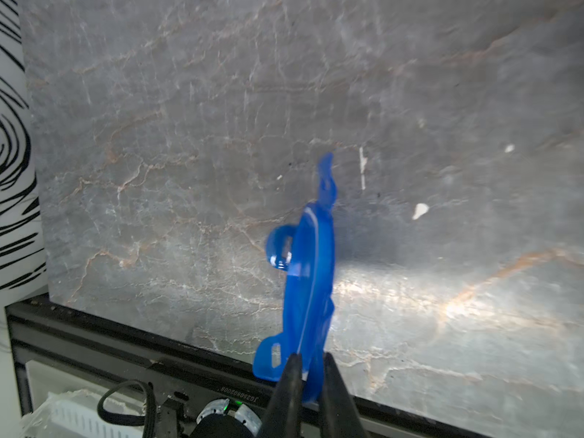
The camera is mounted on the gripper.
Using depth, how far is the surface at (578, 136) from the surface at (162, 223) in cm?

28.6 cm

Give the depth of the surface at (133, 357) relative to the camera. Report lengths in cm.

25.1 cm

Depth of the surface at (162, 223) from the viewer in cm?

22.1 cm

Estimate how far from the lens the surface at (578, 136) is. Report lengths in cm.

12.0 cm

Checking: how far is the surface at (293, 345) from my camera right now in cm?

12.2 cm

